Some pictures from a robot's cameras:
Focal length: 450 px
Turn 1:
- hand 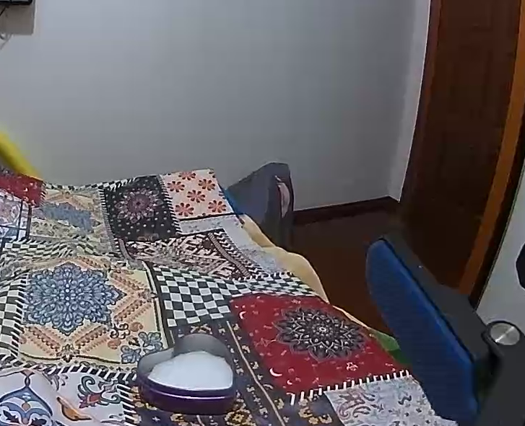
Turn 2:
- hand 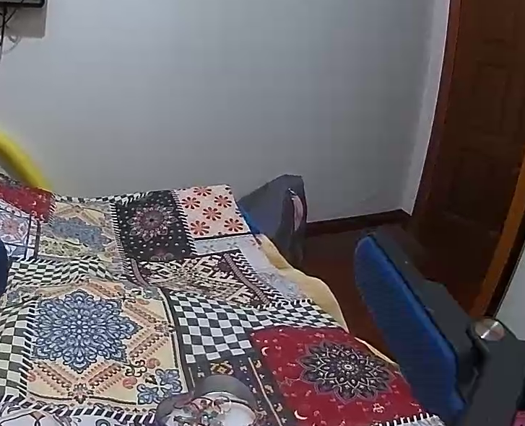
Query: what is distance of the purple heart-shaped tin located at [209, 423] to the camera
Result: 15.6 inches.
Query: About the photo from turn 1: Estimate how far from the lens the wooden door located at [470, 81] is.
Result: 74.7 inches.
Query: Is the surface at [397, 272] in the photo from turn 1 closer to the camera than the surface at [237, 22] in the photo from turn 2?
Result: Yes.
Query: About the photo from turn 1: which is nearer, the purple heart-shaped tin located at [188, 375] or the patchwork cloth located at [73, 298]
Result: The purple heart-shaped tin.
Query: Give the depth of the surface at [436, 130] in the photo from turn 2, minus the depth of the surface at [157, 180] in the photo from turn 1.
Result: 46.0 inches.
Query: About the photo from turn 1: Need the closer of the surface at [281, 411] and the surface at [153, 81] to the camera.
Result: The surface at [281, 411].
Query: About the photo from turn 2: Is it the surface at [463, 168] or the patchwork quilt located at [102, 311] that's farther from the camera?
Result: The surface at [463, 168].
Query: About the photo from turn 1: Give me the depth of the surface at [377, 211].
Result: 96.9 inches.
